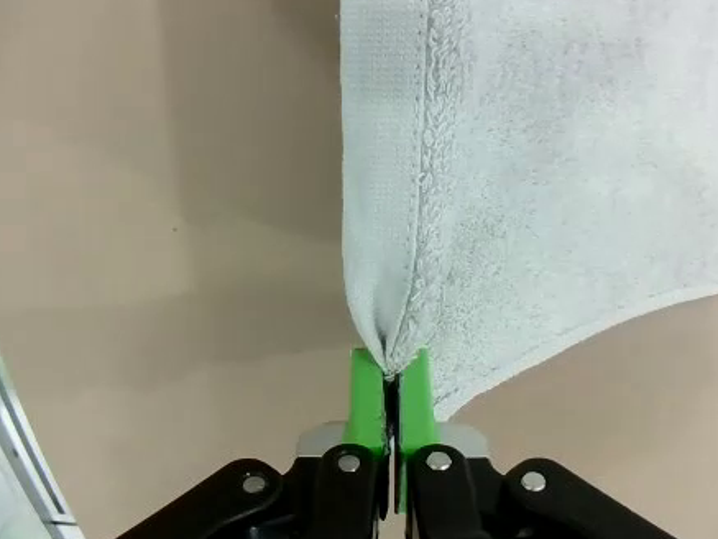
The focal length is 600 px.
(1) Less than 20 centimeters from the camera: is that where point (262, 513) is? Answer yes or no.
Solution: yes
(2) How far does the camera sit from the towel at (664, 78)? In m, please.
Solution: about 0.168 meters
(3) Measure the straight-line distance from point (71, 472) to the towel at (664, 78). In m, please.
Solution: about 0.291 meters
